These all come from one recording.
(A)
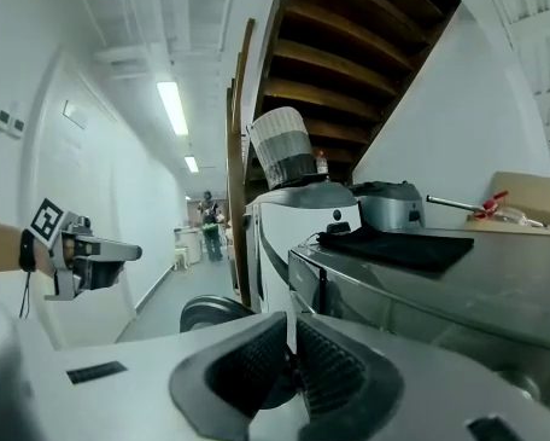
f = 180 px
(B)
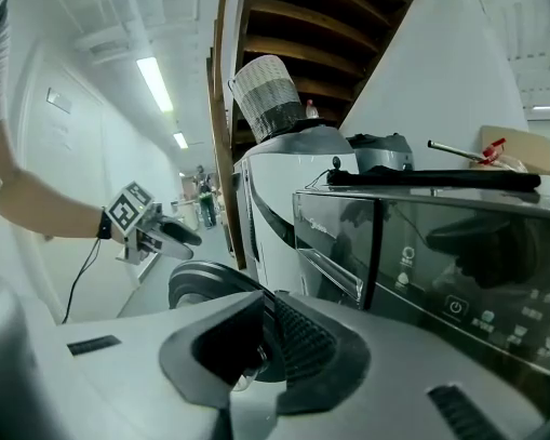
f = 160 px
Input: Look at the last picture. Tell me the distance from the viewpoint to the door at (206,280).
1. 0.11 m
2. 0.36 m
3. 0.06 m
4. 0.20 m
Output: 2
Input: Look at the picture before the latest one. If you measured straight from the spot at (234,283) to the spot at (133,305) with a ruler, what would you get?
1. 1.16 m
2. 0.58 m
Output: 1
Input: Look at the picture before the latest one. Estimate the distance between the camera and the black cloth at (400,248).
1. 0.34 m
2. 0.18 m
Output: 1
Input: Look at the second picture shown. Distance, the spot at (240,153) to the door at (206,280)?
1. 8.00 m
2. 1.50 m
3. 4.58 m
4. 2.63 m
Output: 2
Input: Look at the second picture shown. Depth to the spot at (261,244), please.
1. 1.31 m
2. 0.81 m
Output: 2
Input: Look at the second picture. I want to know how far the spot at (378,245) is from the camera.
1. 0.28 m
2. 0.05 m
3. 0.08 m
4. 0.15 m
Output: 4
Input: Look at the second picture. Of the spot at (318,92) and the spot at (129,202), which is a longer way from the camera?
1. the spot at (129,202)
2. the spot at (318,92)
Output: 2
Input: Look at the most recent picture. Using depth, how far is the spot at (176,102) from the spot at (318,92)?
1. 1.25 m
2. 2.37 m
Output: 2
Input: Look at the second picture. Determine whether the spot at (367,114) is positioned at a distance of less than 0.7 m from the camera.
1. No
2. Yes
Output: 1
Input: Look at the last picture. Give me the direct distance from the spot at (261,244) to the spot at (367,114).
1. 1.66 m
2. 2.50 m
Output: 1
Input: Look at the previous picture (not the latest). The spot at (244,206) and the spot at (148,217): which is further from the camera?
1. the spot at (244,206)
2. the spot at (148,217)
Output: 2
